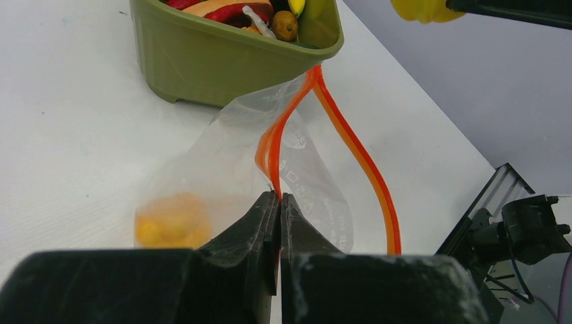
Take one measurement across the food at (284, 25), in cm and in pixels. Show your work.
True size ~ 4.6 cm
Edges: (272, 24), (297, 27)
Apparent size = sqrt((297 - 272)**2 + (27 - 24)**2) = 25 px
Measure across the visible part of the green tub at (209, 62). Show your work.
True size ~ 25.8 cm
Edges: (137, 53), (336, 53)
Apparent size = 336 - 137 = 199 px
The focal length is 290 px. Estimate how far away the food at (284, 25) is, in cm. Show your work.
Distance = focal length * true size / apparent size = 290 * 4.6 / 25 = 53.4 cm
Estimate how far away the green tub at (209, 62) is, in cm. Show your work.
Distance = focal length * true size / apparent size = 290 * 25.8 / 199 = 37.6 cm
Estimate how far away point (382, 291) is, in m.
0.031
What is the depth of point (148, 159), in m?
0.384
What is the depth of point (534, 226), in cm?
43.3
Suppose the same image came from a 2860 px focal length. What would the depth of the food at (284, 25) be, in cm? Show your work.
Distance = focal length * true size / apparent size = 2860 * 4.6 / 25 = 526.2 cm
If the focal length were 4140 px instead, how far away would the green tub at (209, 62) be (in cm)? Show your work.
Distance = focal length * true size / apparent size = 4140 * 25.8 / 199 = 536.7 cm
